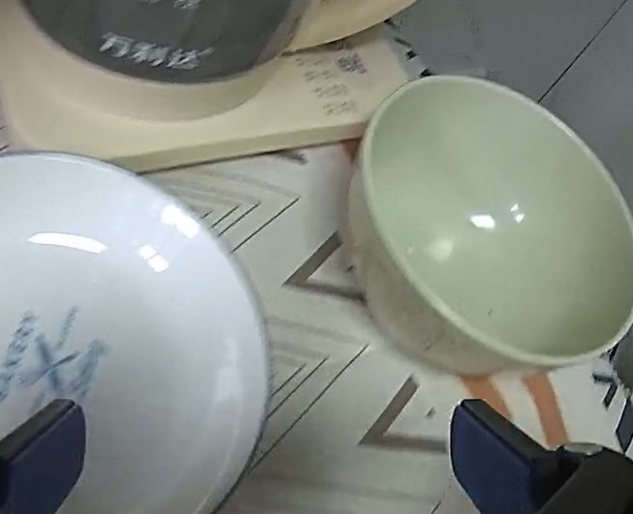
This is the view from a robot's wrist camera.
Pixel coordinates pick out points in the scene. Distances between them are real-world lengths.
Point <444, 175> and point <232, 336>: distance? 15 centimetres
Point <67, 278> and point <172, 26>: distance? 11 centimetres
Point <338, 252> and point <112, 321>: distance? 12 centimetres
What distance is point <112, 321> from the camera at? 29 centimetres
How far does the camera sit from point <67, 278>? 29 centimetres
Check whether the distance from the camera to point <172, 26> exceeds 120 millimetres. yes
